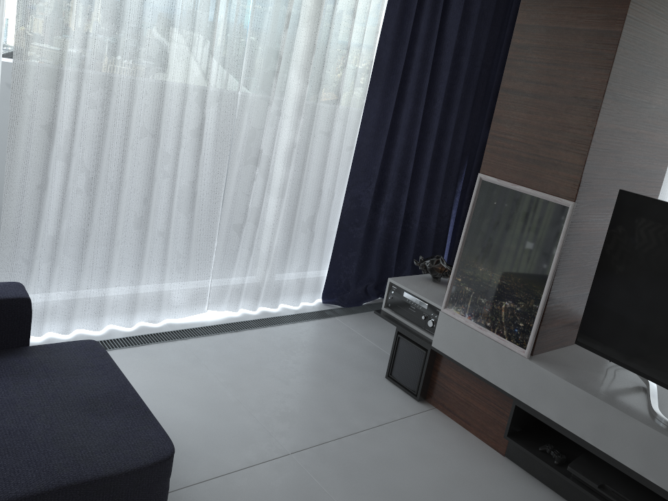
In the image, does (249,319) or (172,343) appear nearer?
(172,343)

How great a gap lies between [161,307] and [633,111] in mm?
2562

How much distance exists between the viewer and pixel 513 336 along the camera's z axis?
272 cm

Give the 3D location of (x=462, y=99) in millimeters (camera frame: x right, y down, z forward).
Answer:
(946, -1114, 4405)

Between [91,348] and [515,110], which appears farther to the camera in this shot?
[515,110]

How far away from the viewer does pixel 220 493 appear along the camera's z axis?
2275mm

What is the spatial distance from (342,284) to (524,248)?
1.76 m

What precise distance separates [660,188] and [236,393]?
228 centimetres

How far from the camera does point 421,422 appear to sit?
299 cm

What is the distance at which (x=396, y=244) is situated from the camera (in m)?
4.37

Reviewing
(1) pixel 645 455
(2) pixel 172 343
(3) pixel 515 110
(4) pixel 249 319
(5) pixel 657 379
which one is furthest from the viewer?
(4) pixel 249 319

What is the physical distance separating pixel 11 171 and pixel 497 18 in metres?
3.38

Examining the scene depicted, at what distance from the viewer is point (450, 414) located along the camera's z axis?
3073mm

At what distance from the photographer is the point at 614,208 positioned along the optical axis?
253 cm

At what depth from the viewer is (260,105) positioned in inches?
132

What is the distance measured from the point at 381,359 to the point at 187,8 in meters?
2.17

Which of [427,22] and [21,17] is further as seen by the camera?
[427,22]

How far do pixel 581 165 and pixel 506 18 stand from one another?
227cm

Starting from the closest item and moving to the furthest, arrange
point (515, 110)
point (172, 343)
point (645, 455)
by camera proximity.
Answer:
point (645, 455) → point (515, 110) → point (172, 343)

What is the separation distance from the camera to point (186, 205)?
10.8ft

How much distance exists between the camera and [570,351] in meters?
2.83

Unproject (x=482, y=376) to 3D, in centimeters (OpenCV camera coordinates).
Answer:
(68, 57, 284)

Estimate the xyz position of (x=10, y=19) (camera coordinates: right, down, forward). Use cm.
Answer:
(-146, -104, 266)
